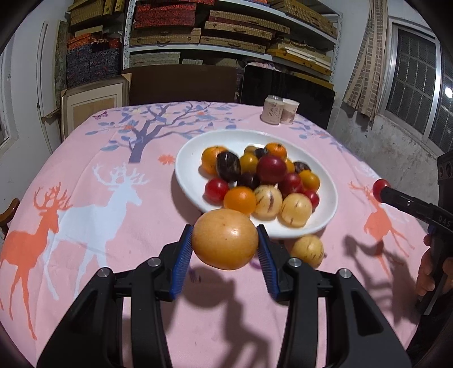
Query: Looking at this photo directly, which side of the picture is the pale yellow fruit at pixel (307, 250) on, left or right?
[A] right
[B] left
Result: [A] right
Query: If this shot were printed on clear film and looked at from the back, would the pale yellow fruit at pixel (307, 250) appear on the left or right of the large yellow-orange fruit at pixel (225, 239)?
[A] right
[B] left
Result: [B] left
